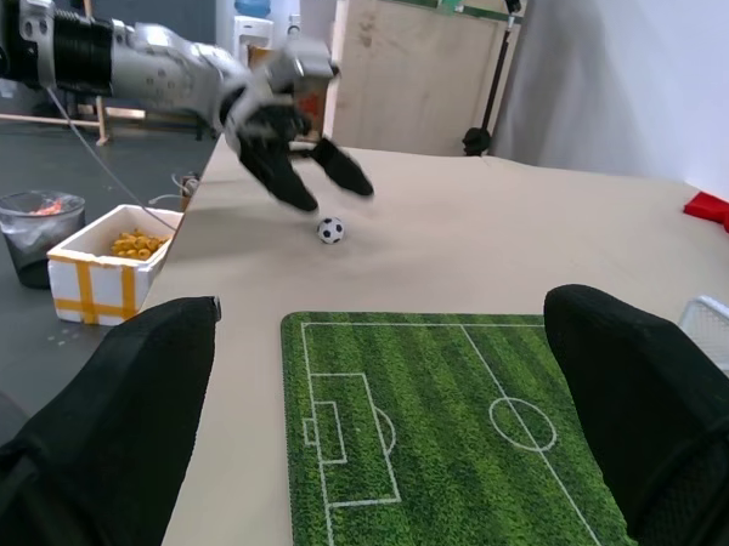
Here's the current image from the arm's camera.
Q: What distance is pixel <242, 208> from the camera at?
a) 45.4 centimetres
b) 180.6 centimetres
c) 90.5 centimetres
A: a
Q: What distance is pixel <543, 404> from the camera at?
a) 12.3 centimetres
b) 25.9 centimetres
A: b
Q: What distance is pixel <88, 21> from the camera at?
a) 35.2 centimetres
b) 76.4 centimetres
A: a
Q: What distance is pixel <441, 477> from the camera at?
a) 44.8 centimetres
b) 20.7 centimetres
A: b
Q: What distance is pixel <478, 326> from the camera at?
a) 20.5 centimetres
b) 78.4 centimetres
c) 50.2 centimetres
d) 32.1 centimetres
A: d
